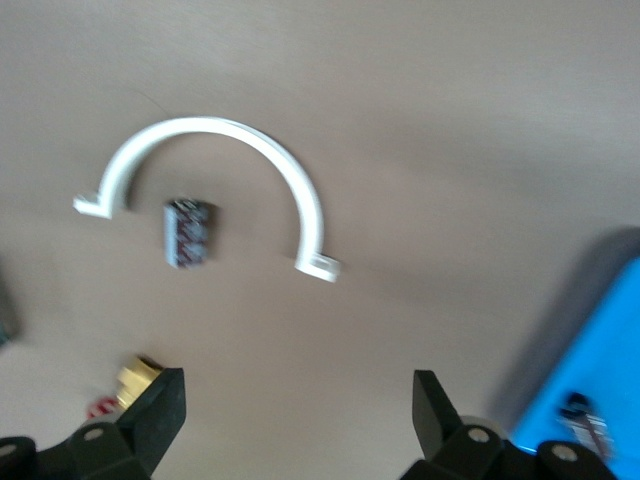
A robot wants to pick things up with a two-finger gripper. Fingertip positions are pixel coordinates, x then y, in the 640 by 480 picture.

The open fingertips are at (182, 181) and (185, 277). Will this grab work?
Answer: Yes

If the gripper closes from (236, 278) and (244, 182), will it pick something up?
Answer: No

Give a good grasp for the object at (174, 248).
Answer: [[162, 233], [215, 234]]

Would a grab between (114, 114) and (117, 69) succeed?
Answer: No

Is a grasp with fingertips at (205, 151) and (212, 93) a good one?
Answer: Yes

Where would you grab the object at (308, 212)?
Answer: [[231, 148], [239, 105]]

